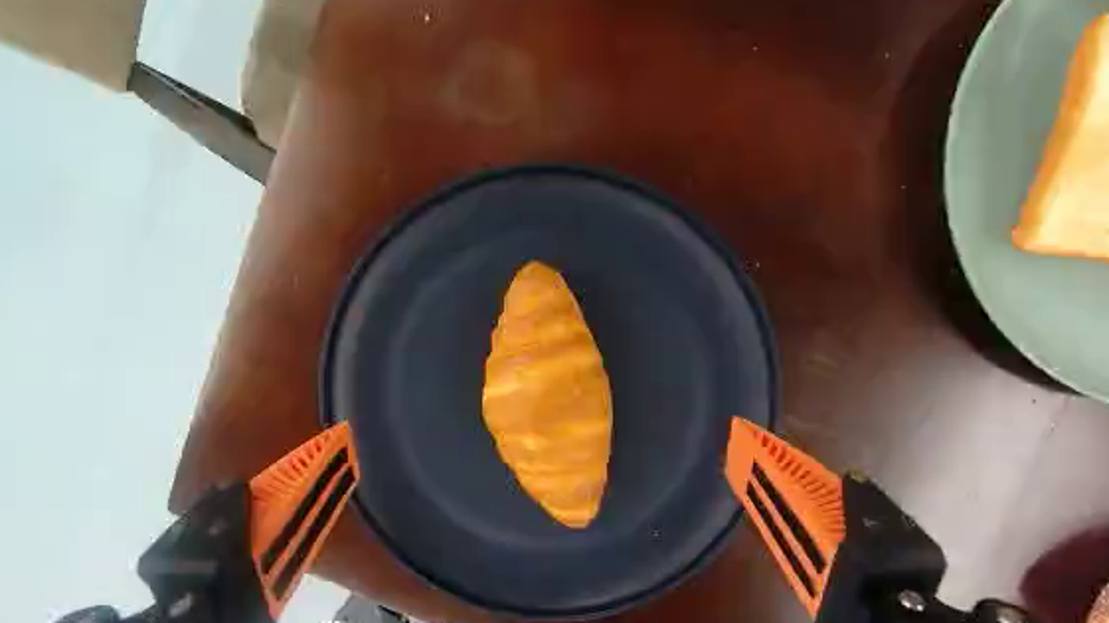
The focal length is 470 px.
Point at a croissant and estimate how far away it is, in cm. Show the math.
Location: (546, 398)
Edges: (546, 266), (546, 511)
Apparent size = 511 - 266 = 245 px
True size ≈ 13.0 cm
Depth = focal length × true size / apparent size = 470 × 13.0 / 245 = 24.9 cm
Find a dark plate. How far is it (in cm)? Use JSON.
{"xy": [651, 546], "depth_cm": 27.1}
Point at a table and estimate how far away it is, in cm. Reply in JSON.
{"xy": [582, 6], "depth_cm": 25.9}
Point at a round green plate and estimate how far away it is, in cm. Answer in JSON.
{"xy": [997, 202], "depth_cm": 24.0}
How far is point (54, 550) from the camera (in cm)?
117.2
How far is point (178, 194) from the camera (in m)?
1.035
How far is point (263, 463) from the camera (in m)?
0.296
